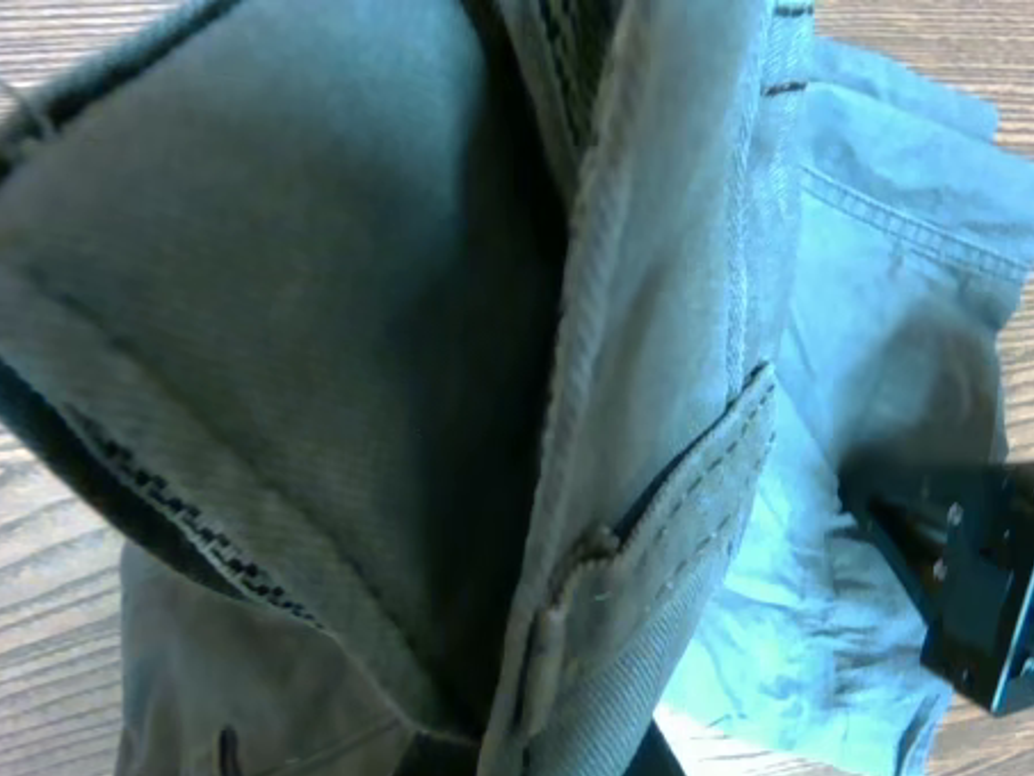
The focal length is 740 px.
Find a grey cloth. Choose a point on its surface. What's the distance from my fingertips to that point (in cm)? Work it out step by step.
Where the fingertips would meet: pixel (536, 675), depth ≈ 9.5 cm
Grey cloth: pixel (934, 215), depth ≈ 32.5 cm
Ahead = object depth − fingertip depth = 32.5 − 9.5 = 23.0 cm
Right of the fingertips ≈ 17.4 cm
Down from the fingertips ≈ -12.1 cm
Total distance = √(ahead² + right² + down²) = √(23.0² + 17.4² + (-12.1)²) = 31.3 cm
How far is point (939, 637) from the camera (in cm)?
22.7
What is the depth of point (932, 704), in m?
0.326
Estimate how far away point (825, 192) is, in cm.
31.5
